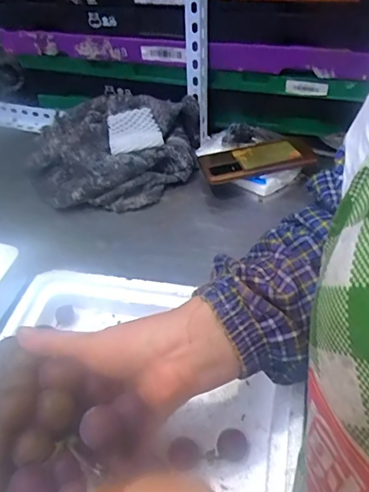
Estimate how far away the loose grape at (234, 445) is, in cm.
36.4
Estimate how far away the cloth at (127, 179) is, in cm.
66.4
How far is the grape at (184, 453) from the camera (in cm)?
36.1
